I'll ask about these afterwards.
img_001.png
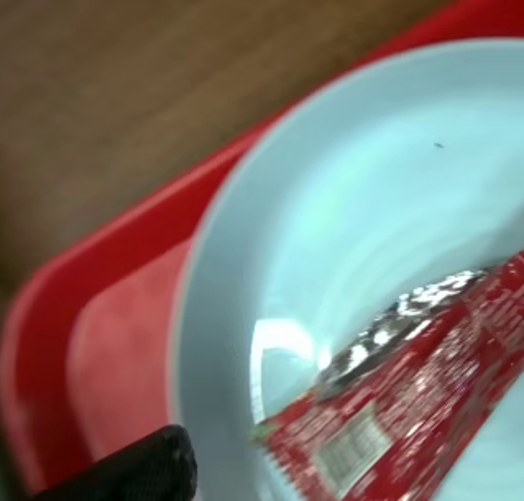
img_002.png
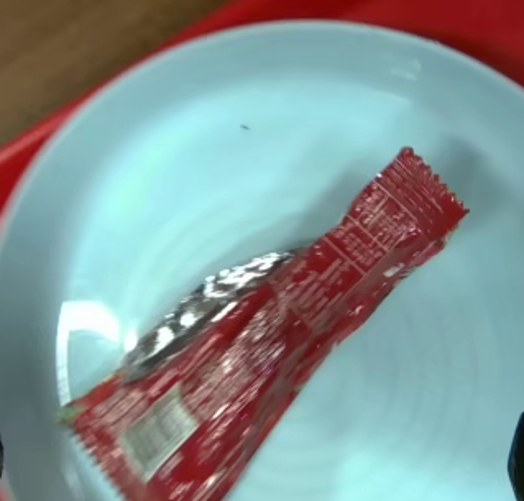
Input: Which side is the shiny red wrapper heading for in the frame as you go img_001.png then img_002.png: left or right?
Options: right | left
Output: left
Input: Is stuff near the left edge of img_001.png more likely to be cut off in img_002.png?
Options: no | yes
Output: yes
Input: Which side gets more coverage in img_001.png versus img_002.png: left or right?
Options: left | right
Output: left
